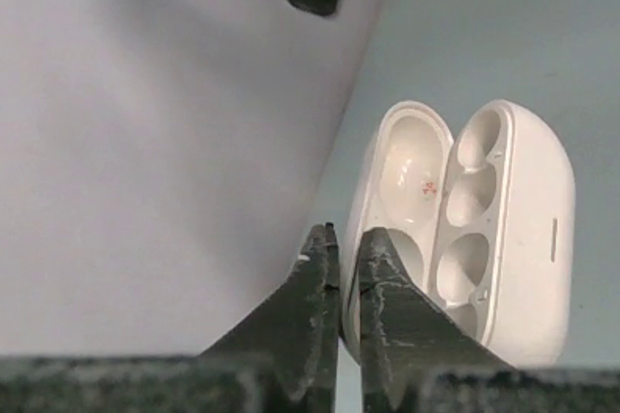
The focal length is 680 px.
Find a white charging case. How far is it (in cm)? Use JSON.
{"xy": [472, 199], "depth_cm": 15.1}
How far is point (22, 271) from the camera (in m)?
0.51
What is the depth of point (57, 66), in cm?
51.4
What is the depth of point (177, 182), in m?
0.58
